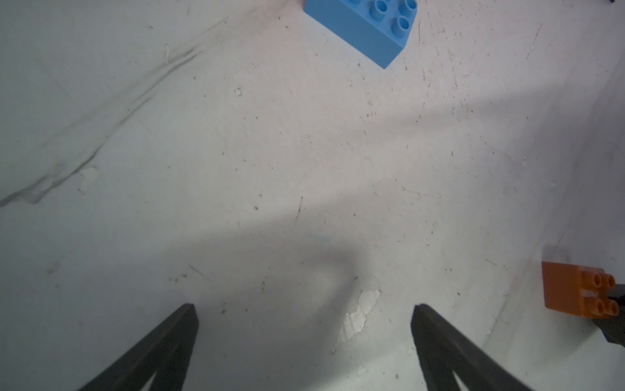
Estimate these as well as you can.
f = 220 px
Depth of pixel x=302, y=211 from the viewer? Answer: About 11.8 cm.
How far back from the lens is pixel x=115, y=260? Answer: About 9.2 cm.
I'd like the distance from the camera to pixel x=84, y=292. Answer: About 8.8 cm.
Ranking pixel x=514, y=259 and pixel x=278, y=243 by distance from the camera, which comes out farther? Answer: Pixel x=514, y=259.
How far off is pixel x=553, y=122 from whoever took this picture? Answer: About 19.4 cm.
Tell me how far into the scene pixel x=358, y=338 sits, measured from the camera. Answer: About 11.8 cm.
